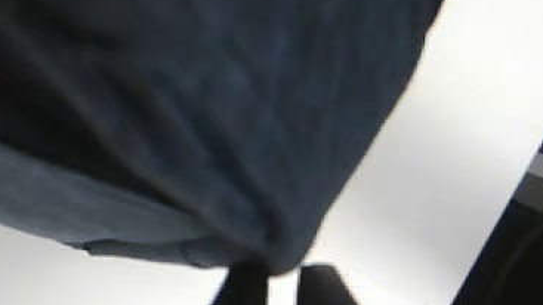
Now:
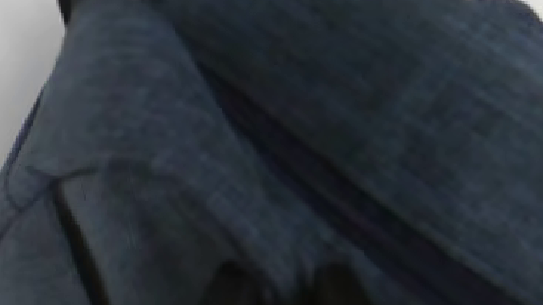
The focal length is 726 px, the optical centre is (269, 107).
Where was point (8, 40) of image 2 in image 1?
out of view
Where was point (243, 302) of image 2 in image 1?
on the gripper
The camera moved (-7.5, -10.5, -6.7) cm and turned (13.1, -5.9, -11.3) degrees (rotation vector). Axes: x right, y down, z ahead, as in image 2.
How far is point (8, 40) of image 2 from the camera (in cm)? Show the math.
Same point in image 1: out of view, so can't triangulate
Depth by eye ≈ 25.0 cm
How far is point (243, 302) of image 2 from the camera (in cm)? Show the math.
Same point in image 1: it moves with the camera, so can't triangulate
Depth by eye ≈ 10.1 cm
